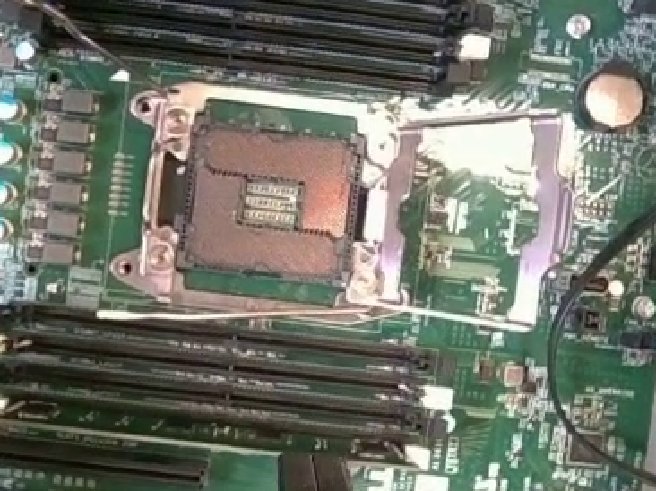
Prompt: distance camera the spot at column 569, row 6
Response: 25.6 cm

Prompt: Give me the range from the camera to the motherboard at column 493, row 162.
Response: 25.1 cm

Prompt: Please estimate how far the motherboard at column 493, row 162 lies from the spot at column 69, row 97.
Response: 14.6 cm

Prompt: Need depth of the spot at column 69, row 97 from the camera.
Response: 23.2 cm

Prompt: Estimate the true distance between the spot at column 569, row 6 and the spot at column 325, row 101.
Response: 9.1 cm

